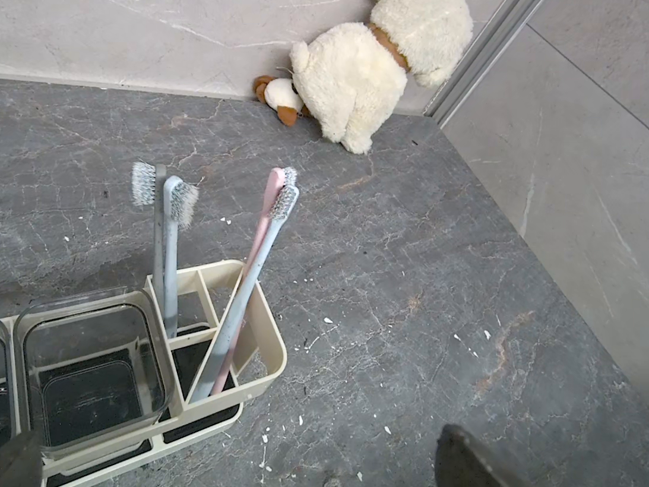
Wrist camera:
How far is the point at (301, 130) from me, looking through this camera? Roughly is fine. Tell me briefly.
Around 60 centimetres.
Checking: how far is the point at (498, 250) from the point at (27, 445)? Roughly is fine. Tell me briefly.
64 centimetres
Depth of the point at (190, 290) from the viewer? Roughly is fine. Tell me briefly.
Estimated at 26 centimetres.
